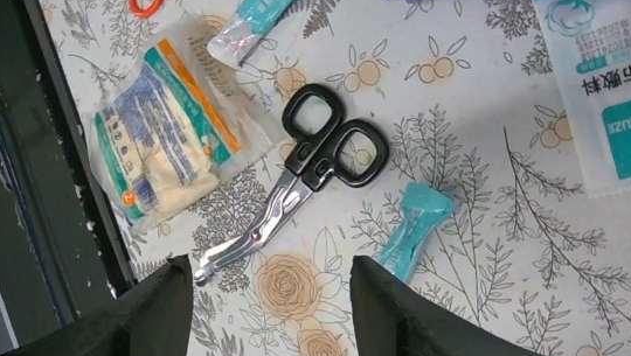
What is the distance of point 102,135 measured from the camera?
0.325 meters

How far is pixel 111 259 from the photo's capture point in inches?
13.67

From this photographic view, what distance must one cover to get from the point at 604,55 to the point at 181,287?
0.657ft

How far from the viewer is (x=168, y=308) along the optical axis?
11.1 cm

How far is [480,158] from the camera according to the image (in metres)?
0.249

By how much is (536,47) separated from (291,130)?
0.124 m

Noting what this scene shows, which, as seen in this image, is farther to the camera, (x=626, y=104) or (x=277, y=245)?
(x=277, y=245)

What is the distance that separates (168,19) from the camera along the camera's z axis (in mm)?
307

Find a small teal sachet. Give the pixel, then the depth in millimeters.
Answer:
(413, 224), 254 millimeters

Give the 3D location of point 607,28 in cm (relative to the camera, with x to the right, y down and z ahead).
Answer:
(12.1, -6.2, 22.4)

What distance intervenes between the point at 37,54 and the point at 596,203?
36.3cm

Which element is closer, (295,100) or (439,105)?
(439,105)

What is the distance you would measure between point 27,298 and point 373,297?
362 mm

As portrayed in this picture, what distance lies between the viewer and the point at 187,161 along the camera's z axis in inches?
11.85

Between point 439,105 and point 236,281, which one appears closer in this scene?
point 439,105

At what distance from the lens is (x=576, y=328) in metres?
0.240

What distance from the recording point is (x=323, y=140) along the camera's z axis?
10.75 inches

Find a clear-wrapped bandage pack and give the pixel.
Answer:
[165,146]

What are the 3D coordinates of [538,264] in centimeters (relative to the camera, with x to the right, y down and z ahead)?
(10.4, 4.1, 24.4)
